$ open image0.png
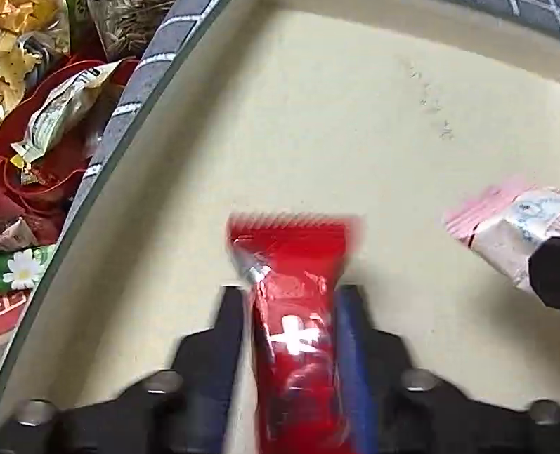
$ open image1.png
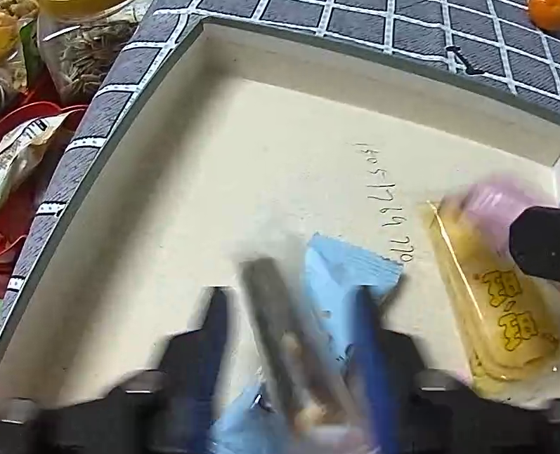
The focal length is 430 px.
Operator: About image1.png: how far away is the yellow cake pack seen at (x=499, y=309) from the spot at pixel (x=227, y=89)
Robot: 165 millimeters.
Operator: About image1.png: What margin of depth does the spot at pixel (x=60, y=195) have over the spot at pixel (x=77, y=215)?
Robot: 38 millimeters.
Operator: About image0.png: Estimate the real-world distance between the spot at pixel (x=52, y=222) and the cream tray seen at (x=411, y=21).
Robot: 330 millimeters.
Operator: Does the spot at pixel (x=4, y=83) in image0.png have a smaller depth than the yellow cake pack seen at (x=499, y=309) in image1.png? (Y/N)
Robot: N.
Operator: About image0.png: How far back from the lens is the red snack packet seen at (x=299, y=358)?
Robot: 106 millimeters.
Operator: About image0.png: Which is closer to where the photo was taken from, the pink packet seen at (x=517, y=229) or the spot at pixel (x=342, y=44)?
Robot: The pink packet seen at (x=517, y=229).
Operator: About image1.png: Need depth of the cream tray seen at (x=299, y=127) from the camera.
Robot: 204 millimeters.
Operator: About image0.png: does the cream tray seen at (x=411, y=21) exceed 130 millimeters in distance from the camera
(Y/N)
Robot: Y.
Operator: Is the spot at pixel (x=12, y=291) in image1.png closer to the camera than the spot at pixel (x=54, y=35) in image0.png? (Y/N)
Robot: Y.
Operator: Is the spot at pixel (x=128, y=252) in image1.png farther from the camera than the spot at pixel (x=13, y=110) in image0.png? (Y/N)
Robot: N.
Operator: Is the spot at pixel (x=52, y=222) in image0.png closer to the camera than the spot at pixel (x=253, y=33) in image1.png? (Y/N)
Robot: N.
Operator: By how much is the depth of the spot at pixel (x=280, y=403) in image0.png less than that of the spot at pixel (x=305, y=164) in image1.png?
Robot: 93 millimeters.
